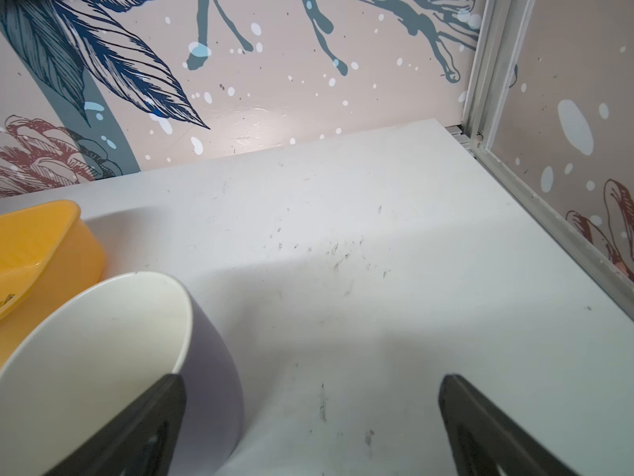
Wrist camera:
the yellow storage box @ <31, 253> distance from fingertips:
395 mm
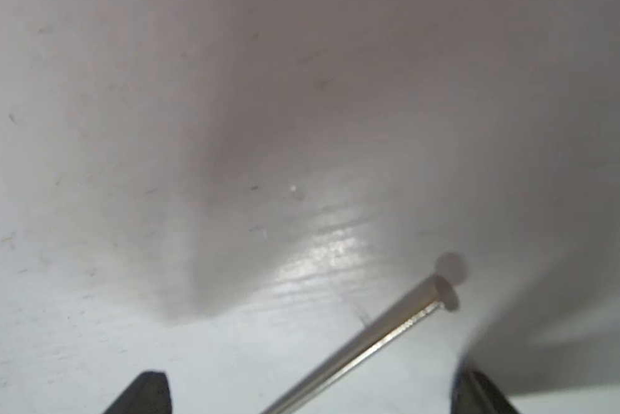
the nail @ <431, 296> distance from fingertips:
34 mm
